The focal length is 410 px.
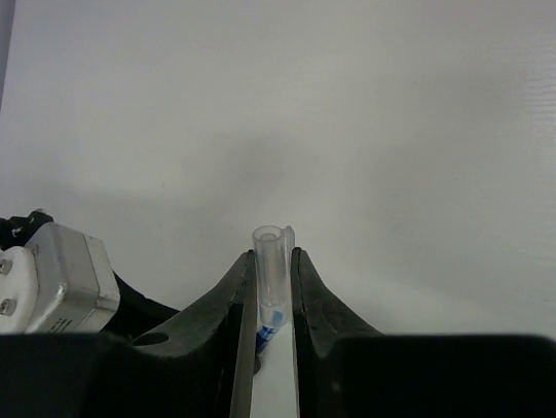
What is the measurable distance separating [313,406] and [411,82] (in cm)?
21.9

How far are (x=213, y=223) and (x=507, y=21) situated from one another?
0.774 feet

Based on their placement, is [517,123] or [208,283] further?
[208,283]

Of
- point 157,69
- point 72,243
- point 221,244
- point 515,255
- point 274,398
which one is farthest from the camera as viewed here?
point 157,69

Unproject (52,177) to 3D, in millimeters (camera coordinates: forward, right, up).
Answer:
(506, -278, 39)

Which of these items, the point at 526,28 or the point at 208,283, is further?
the point at 208,283

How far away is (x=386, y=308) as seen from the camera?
23.4 centimetres

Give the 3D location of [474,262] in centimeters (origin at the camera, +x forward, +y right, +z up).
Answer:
(20.7, 10.2, -2.7)

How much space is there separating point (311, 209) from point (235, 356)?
0.194 m

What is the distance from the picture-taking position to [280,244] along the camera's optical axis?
140 mm

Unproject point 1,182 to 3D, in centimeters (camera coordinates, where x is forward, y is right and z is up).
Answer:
(60.7, -40.9, 3.9)

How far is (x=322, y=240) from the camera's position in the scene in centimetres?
26.4

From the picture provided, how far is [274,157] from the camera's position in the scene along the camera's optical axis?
29.4 centimetres

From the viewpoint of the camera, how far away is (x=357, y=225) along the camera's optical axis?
249 mm

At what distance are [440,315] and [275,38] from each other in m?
0.222

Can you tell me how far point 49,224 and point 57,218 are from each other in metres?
0.374

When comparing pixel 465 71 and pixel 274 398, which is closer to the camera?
pixel 465 71

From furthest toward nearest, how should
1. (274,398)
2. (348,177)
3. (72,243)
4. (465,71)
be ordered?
(274,398) > (348,177) > (465,71) > (72,243)

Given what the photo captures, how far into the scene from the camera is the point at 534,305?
189mm

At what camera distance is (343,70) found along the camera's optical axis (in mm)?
264

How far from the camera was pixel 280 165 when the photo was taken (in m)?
0.290

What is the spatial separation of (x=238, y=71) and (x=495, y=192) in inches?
8.31

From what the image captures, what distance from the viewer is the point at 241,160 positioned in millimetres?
313
